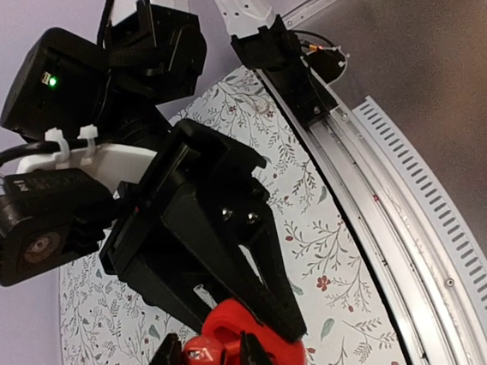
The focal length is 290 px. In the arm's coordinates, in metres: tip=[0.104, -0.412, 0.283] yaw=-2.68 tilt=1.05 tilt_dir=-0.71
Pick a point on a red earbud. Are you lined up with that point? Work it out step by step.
Red earbud: at (206, 355)
Going straight down, the gripper lands at: (236, 343)
Gap right in the picture ≈ -0.005 m
Gap up in the picture ≈ -0.004 m
Picture right, in the arm's axes = (cos(yaw), sin(yaw)) = (cos(-2.68), sin(-2.68)) = (-0.895, -0.445)
Picture up, in the arm's axes = (-sin(yaw), cos(yaw)) = (0.445, -0.895)
Move = gap right · picture right + gap up · picture up = -0.005 · (-0.895, -0.445) + (-0.004) · (0.445, -0.895) = (0.003, 0.006) m
Goal = tip + move = (0.104, -0.412) + (0.003, 0.006) = (0.107, -0.406) m
Length of the move = √(0.003² + 0.006²) = 0.007 m
Lined up (within 0.02 m)? 0.007 < 0.02, so yes
